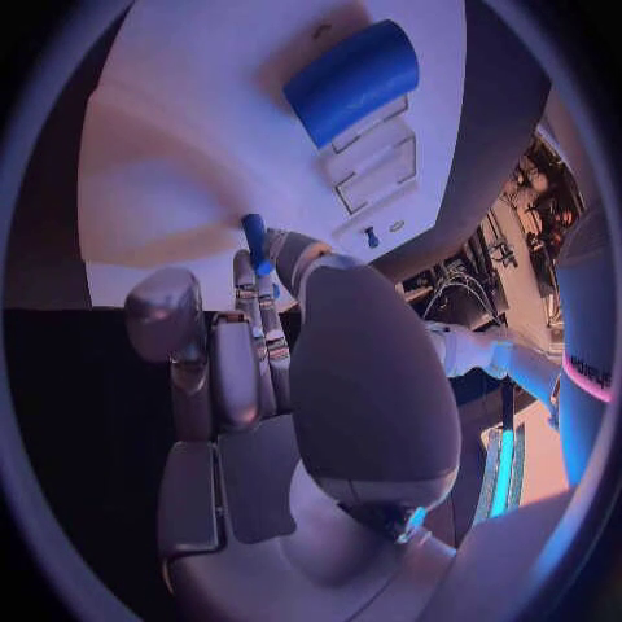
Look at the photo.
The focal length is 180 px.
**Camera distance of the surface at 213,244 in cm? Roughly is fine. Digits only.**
15

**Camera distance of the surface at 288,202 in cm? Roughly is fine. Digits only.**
14

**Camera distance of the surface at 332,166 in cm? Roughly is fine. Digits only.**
12

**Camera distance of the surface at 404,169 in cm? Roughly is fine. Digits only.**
11

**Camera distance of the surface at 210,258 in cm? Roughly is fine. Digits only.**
17

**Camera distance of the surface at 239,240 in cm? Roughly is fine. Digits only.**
16

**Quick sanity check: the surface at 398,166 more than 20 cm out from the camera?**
No

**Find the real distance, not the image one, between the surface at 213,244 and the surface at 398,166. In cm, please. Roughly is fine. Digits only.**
17

